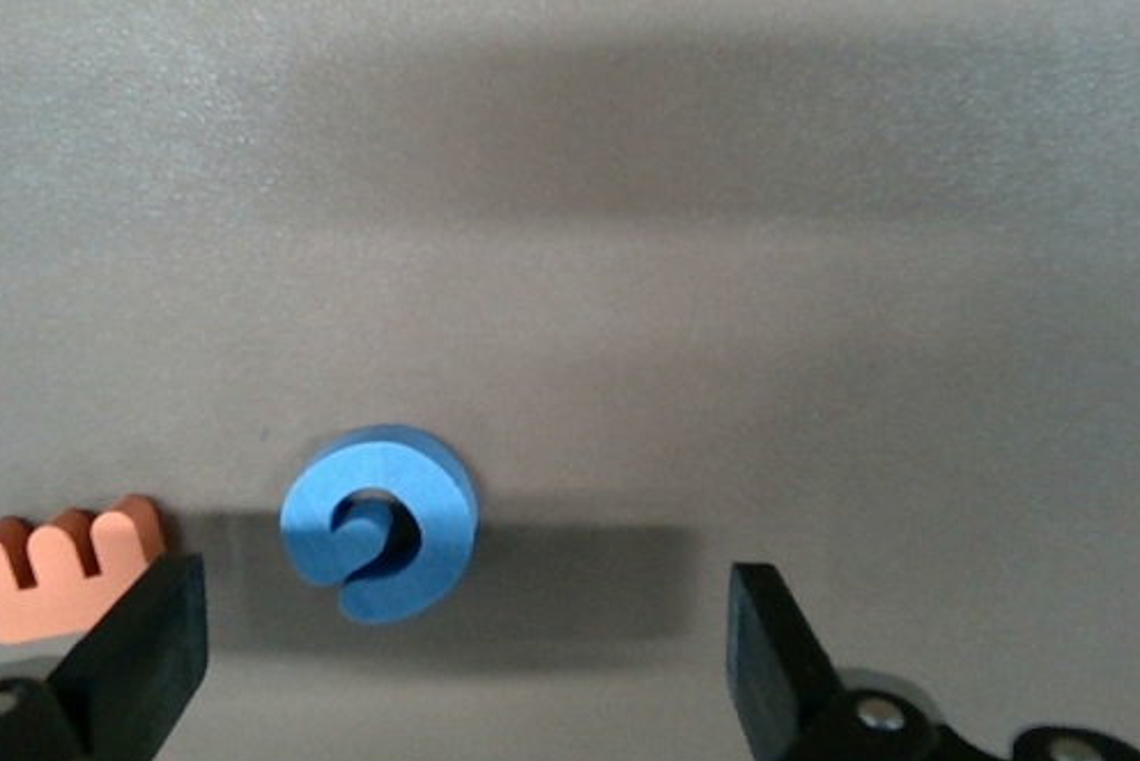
Which of the round blue letter at pixel [382, 525] or the orange letter at pixel [63, 564] does not have the other one to its right, from the camera's view?

the round blue letter

To shift a digital zoom from framing the orange letter at pixel [63, 564] to framing the round blue letter at pixel [382, 525], which horizontal direction must the view pan in the image, left or right?

right

